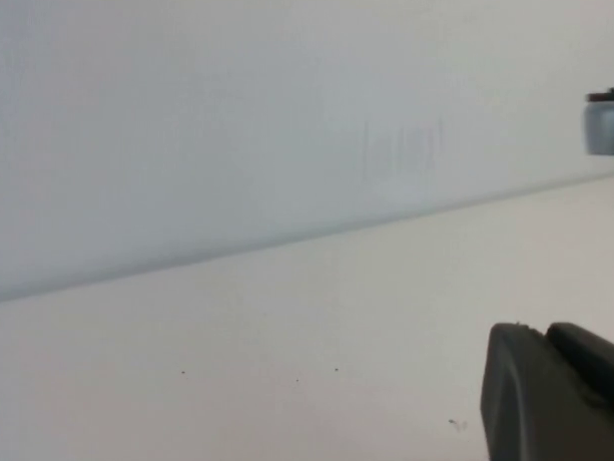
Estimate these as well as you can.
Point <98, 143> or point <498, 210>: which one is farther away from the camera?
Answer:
Point <498, 210>
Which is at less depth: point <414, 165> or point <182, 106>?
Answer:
Point <182, 106>
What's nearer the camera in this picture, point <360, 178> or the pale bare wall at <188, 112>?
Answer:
The pale bare wall at <188, 112>
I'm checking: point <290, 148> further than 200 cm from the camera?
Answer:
No
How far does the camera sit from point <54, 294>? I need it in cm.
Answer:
68.4 cm
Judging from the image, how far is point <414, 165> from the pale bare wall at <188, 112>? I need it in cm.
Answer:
28.5 cm
